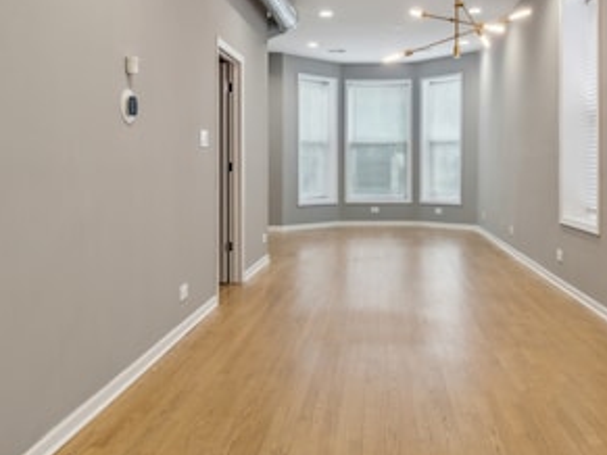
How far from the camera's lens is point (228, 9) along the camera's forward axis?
17.7 feet

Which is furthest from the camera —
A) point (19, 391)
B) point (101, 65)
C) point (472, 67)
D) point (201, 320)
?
point (472, 67)

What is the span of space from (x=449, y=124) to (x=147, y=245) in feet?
27.7

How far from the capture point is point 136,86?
11.5 feet

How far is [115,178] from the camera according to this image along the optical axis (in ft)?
10.8

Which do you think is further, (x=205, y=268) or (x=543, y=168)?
(x=543, y=168)

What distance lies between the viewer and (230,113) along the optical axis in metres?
6.00

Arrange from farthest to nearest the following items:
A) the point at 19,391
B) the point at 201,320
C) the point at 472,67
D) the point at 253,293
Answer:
1. the point at 472,67
2. the point at 253,293
3. the point at 201,320
4. the point at 19,391

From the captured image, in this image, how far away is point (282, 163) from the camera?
425 inches

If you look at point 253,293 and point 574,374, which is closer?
point 574,374

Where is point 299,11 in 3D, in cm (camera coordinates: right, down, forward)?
(-3, -288, 787)

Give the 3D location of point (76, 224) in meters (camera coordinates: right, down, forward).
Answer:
(-1.01, -0.03, 2.88)

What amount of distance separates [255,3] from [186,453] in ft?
16.7

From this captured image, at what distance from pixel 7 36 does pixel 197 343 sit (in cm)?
248

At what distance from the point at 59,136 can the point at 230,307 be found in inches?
111

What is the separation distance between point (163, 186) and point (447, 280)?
3.40 metres

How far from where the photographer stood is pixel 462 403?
299 centimetres

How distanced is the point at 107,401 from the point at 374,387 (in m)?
1.35

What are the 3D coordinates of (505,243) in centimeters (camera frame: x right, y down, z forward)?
(290, 21, 831)

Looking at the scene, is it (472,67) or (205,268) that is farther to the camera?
(472,67)

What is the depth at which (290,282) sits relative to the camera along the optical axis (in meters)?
6.27

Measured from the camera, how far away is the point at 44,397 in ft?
8.70

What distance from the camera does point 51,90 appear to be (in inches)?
103
